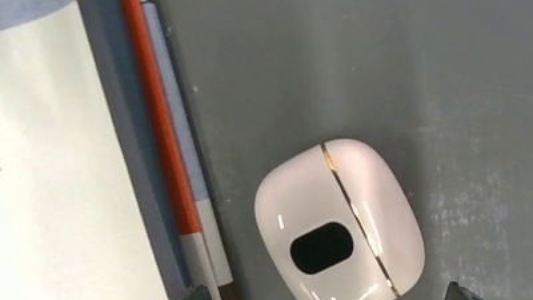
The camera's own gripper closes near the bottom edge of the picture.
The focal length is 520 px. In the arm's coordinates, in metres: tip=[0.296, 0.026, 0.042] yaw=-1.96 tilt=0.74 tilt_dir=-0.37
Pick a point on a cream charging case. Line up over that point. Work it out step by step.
Cream charging case: pixel (339, 230)
Going straight down, the gripper lands at: (328, 290)
Error right in the image ≈ 0.003 m
Error up in the image ≈ 0.020 m
Image right, in the arm's axes = (cos(yaw), sin(yaw)) = (cos(-1.96), sin(-1.96)) = (-0.379, -0.925)
Image up, in the arm's axes = (-sin(yaw), cos(yaw)) = (0.925, -0.379)
Move = error right × image right + error up × image up = 0.003 × (-0.379, -0.925) + 0.020 × (0.925, -0.379) = (0.017, -0.010) m
Goal = tip + move = (0.296, 0.026) + (0.017, -0.010) = (0.313, 0.016) m
Distance to move = √(0.017² + (-0.010)²) = 0.01972 m
Lined up to begin with (within 0.02 m)? 0.01972 < 0.02, so yes
